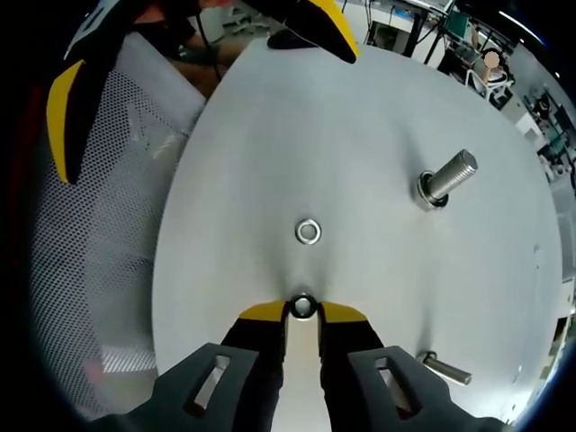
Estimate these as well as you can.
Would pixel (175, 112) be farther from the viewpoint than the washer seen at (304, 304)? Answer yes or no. Yes
